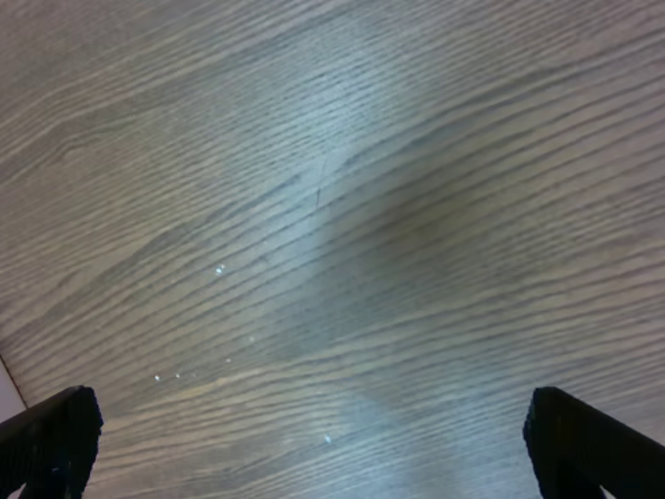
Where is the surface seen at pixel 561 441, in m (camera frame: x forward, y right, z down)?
(0.084, 0.042, 0.035)

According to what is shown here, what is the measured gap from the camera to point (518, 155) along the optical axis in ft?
0.963

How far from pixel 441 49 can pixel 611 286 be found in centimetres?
19.0

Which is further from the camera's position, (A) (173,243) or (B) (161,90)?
(A) (173,243)

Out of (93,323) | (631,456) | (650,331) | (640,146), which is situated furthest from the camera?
(93,323)

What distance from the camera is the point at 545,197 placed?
0.297 m

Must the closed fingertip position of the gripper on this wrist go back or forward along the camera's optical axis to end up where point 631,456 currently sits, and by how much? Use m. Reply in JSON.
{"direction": "back", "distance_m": 0.027}

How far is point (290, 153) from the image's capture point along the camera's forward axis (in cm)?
30.6

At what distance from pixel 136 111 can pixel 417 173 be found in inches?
7.92

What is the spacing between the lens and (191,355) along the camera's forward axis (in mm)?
343

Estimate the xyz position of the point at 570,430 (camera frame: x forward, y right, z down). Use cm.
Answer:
(8.2, 4.2, 3.2)

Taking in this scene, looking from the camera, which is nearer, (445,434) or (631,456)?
(631,456)

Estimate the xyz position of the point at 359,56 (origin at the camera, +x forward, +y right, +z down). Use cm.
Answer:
(29.0, 1.7, -12.5)

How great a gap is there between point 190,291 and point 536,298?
245 mm

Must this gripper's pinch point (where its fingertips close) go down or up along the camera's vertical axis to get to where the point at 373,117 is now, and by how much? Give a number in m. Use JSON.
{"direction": "up", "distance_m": 0.121}

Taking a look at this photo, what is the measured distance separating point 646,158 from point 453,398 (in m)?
0.200

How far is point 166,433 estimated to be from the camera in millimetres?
359

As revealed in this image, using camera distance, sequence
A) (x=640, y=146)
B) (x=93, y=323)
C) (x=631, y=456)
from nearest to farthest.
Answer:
(x=631, y=456) → (x=640, y=146) → (x=93, y=323)

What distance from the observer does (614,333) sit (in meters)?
0.310

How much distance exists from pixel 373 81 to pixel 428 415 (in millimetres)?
238

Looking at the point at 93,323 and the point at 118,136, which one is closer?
the point at 118,136

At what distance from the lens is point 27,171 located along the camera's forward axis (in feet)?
1.070

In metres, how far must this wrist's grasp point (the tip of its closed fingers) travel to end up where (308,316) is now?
0.234

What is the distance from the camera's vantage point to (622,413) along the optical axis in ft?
1.052

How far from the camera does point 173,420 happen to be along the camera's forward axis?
356 mm

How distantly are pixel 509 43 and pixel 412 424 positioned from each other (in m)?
0.267

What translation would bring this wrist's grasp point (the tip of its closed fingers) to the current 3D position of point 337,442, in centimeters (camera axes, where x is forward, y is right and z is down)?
(25.1, 0.9, 11.4)
